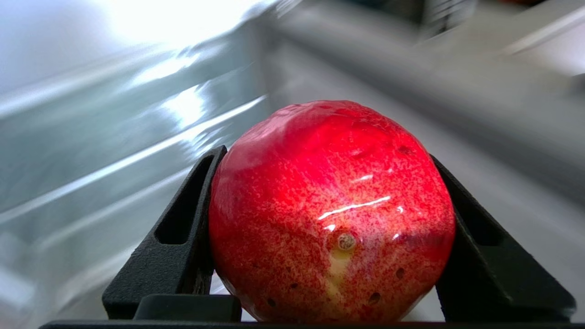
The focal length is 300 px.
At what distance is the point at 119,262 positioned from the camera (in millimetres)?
527

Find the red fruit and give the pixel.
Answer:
[331, 214]
